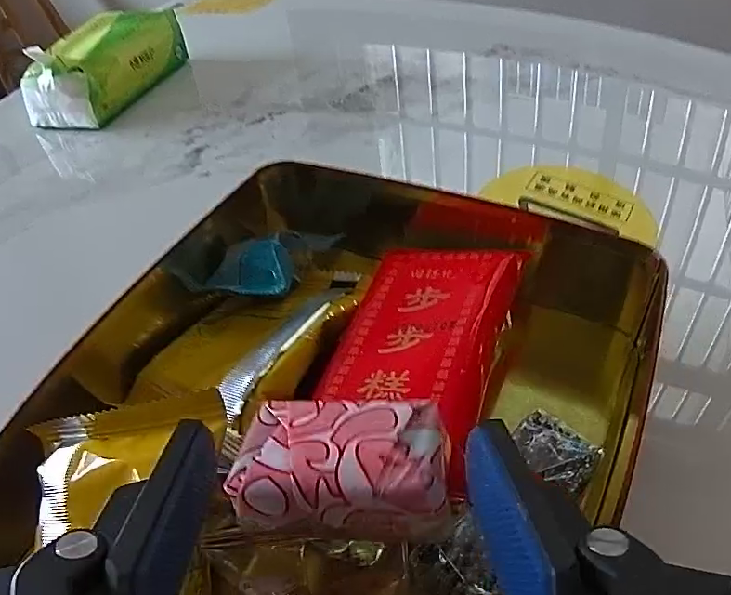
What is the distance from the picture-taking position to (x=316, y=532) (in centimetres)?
12.6

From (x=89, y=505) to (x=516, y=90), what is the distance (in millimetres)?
376

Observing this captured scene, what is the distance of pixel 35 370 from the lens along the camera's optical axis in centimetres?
24.7

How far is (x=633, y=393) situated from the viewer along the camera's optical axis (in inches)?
6.46

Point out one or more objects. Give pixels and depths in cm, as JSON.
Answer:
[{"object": "yellow round sticker", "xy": [582, 205], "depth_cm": 29.0}, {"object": "pink patterned snack pack", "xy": [343, 467], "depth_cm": 12.3}, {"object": "red pack", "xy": [425, 330], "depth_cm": 18.9}]

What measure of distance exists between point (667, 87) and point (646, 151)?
11.0 cm

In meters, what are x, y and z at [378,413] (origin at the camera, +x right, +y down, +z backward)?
(0.003, 0.028, -0.135)

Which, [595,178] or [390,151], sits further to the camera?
[390,151]

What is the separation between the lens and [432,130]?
35.6cm

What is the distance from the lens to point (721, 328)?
223 millimetres

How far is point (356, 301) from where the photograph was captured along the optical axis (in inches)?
8.54

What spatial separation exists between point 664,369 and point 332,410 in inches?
6.02

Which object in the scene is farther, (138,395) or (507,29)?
(507,29)

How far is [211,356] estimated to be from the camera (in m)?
0.20

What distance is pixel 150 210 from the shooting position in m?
0.33

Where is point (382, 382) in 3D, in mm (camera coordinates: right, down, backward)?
(5, 26, -177)

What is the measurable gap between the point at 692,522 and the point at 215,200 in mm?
293

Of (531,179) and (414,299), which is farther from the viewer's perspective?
(531,179)
